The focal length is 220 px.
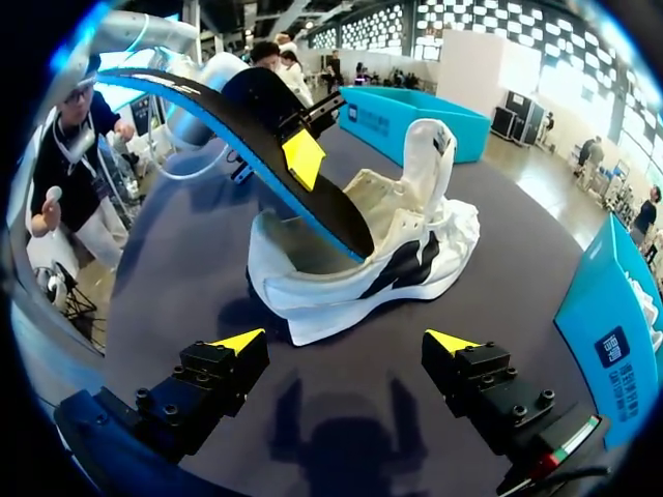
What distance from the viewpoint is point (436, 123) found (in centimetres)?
15.3

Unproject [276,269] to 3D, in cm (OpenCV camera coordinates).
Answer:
(-4.8, 1.0, 14.3)

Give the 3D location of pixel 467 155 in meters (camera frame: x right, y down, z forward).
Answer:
(0.329, -0.268, 0.481)

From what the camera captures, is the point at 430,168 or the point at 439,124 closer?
the point at 439,124

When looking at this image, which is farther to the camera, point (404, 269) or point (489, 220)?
point (489, 220)

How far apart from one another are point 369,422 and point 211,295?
0.227m

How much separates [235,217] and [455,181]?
44.5 centimetres

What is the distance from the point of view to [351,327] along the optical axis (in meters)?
0.215

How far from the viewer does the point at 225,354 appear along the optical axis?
6.7 cm

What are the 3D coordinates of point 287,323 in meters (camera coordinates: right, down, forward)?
(-0.062, 0.073, 0.216)

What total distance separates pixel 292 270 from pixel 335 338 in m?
0.099

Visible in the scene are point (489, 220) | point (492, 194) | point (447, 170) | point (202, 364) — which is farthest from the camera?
point (492, 194)

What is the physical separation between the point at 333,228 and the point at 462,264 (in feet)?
0.618

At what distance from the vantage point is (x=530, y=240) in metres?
0.308

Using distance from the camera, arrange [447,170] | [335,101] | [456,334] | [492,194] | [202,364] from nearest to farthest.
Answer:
[202,364], [447,170], [335,101], [456,334], [492,194]

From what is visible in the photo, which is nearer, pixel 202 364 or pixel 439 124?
pixel 202 364

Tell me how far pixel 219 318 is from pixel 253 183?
0.941 feet

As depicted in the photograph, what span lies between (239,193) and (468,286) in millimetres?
419

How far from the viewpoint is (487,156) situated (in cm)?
264.6

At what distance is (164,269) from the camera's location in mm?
253

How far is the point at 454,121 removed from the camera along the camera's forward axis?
15.00 inches

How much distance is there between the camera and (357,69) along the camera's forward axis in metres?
4.819

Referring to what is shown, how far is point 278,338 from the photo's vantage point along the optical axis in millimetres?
205
